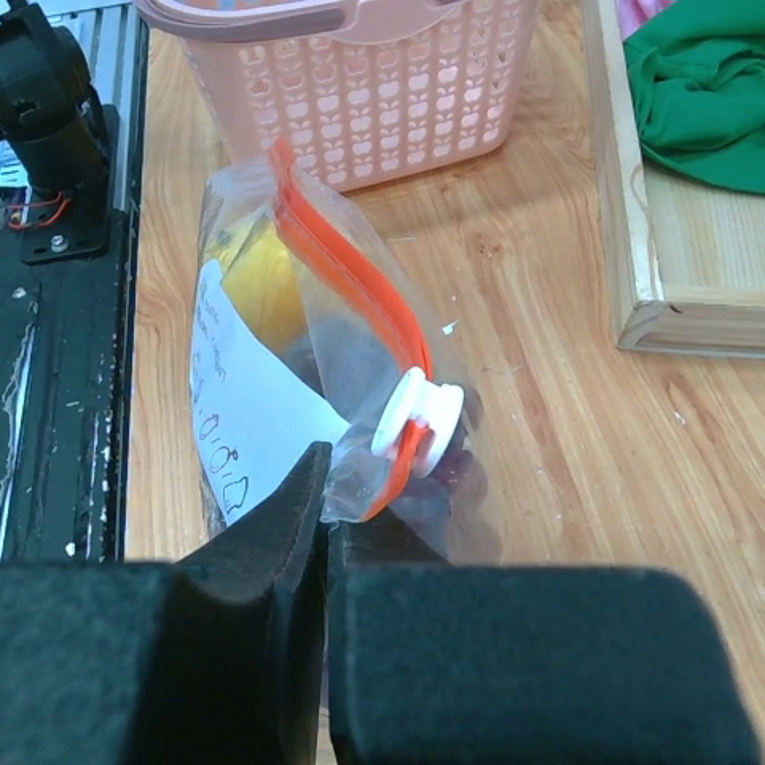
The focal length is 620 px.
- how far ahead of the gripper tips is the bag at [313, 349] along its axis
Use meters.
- 0.028 m
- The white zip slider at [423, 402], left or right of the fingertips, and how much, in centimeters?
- Right: 1.7 cm
